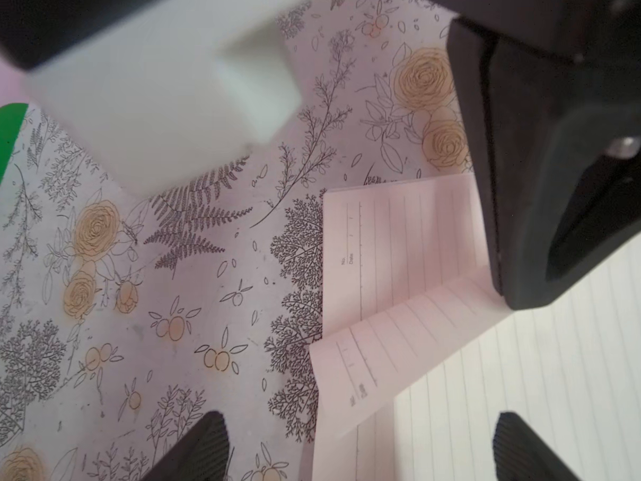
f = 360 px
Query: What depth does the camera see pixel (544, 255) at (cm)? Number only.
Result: 8.5
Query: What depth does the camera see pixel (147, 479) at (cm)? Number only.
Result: 7.9
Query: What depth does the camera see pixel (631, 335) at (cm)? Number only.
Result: 13.0
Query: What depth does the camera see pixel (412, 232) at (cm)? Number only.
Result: 17.5
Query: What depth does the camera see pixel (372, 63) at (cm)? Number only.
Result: 20.4
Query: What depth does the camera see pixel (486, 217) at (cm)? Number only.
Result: 9.3
